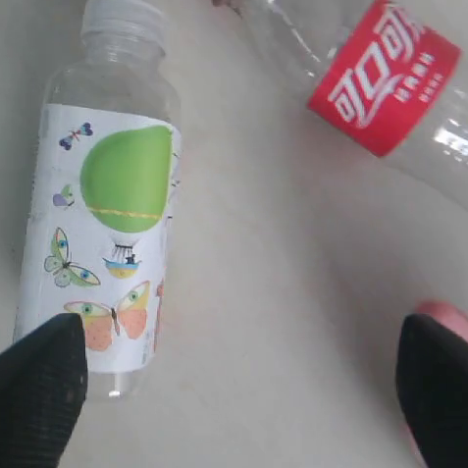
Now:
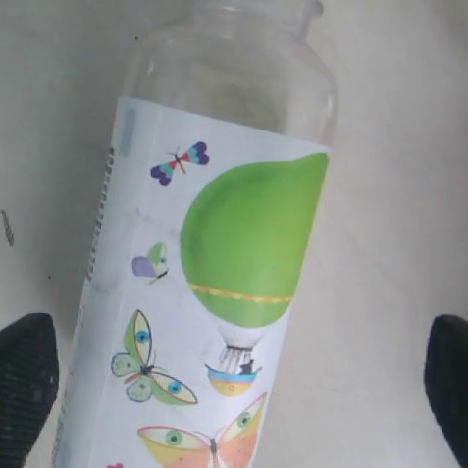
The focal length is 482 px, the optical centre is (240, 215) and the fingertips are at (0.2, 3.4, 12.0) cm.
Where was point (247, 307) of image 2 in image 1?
[126, 219]
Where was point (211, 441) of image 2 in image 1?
[111, 309]
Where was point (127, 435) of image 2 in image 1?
[57, 309]
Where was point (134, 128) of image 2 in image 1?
[48, 119]
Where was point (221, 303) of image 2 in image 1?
[108, 217]
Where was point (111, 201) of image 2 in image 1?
[38, 166]
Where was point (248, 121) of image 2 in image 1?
[116, 109]
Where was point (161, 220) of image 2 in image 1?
[67, 170]
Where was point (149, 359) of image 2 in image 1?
[67, 258]
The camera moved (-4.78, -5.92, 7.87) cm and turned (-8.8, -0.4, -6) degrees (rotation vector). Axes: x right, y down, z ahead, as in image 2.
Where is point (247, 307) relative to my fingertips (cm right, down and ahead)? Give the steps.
Same point in image 1: (126, 219)
Lens distortion: small
With the camera's turn undone = (126, 219) rotated by (8.8, 0.4, 6) degrees = (132, 133)
Shift in y = 133 - 307 = -174 px
Pixels from centre = 133 - 215 = -82 px
Depth = (focal length × move down - pixels from centre × move ahead) / shift = (482 × (-5.92) - (-82) × 7.87) / (-174) = (-2853.44 - (-645.34)) / (-174) = -2208.1 / (-174) = 12.7 cm
Right of the camera = (x - centre x) × depth / focal length = (247 - 240) × 12.7 / 482 = 0.2 cm
Down from the camera = (y - centre y) × depth / focal length = (307 - 215) × 12.7 / 482 = 2.4 cm
Offset = (right, down, depth) - fingertips = (0.2, 2.4, 12.7) - (0.2, 3.4, 12.0) = (0.0, -1.0, 0.7) cm
Would the fingertips close on that exact spot? maybe
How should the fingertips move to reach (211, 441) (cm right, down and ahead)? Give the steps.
Same point in image 1: (111, 309)
Lens distortion: small
With the camera's turn undone = (111, 309) rotated by (8.8, 0.4, 6) degrees = (111, 220)
Shift in y = 220 - 441 = -221 px
Pixels from centre = 220 - 215 = 5 px
Depth = (focal length × move down - pixels from centre × move ahead) / shift = (482 × (-5.92) - 5 × 7.87) / (-221) = (-2853.44 - 39.35) / (-221) = -2892.79 / (-221) = 13.1 cm
Right of the camera = (x - centre x) × depth / focal length = (211 - 240) × 13.1 / 482 = -0.8 cm
Down from the camera = (y - centre y) × depth / focal length = (441 - 215) × 13.1 / 482 = 6.1 cm
Offset = (right, down, depth) - fingertips = (-0.8, 6.1, 13.1) - (0.2, 3.4, 12.0) = (-1.0, 2.7, 1.1) cm
Would the fingertips close on that exact spot? no
